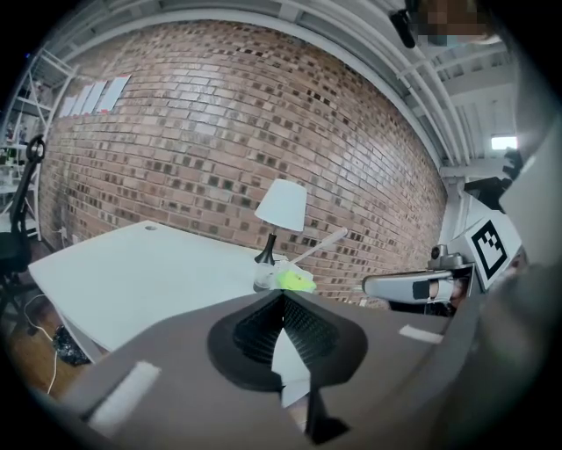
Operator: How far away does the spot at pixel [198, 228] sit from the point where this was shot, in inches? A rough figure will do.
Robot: I'd estimate 24 inches.
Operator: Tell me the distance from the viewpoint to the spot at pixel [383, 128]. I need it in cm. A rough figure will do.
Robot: I'd say 79 centimetres.
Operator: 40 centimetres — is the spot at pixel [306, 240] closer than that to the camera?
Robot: Nope
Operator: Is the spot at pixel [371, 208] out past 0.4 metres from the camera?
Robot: Yep
